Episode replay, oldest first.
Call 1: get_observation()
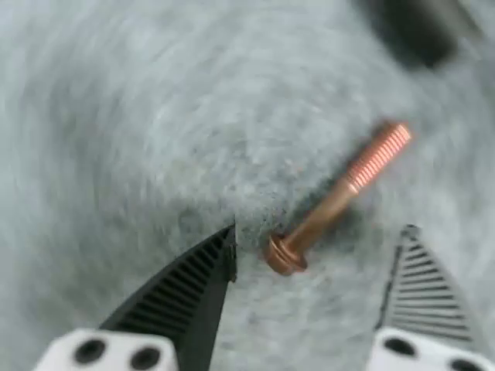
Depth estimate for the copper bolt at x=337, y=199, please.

14.4 centimeters.

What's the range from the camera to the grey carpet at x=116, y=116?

16.5 centimeters.

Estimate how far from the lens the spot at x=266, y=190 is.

15.4 centimeters.

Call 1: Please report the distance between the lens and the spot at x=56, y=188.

18.2 centimeters.

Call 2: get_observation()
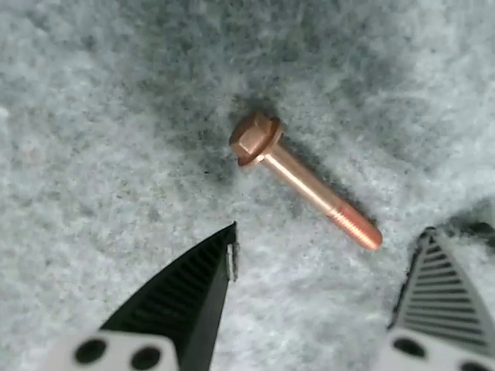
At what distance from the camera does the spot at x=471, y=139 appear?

14.0 centimeters.

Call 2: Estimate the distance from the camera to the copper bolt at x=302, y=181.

13.3 centimeters.

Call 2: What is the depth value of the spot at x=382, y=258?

15.7 centimeters.

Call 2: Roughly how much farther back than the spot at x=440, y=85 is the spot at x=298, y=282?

2.6 centimeters.

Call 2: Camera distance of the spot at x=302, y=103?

13.0 centimeters.

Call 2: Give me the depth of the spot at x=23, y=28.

11.5 centimeters.

